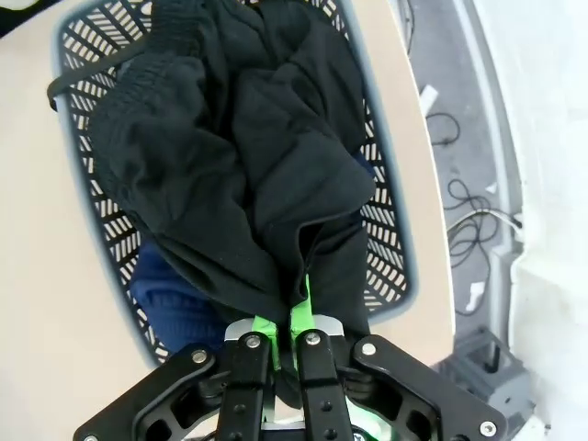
In this image, the depth of the basket located at column 92, row 45 is roughly 22.4 centimetres.
The surface at column 445, row 304 appears at a camera distance of 40.4 centimetres.
The surface at column 401, row 310 is at a depth of 24.9 centimetres.
The basket located at column 92, row 45 and the surface at column 424, row 354 are 52.1 centimetres apart.
The camera's distance to the surface at column 424, row 92 comes out to 124.8 centimetres.
The distance separating the surface at column 555, row 297 and the surface at column 449, row 280 is roughly 119.5 centimetres.
